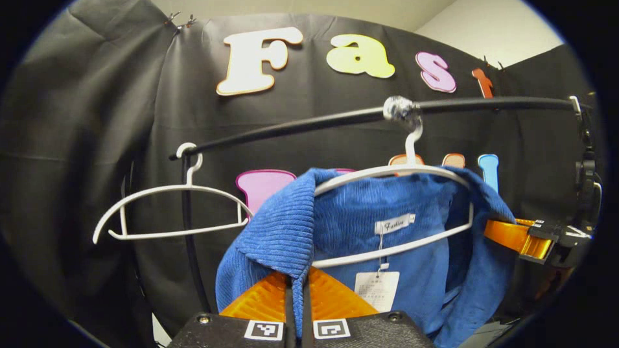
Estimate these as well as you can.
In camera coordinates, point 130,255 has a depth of 39.9 cm.
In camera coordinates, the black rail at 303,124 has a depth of 25.6 cm.
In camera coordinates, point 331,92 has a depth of 56.0 cm.
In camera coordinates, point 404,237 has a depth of 20.3 cm.
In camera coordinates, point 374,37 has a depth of 60.6 cm.
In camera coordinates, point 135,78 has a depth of 39.6 cm.
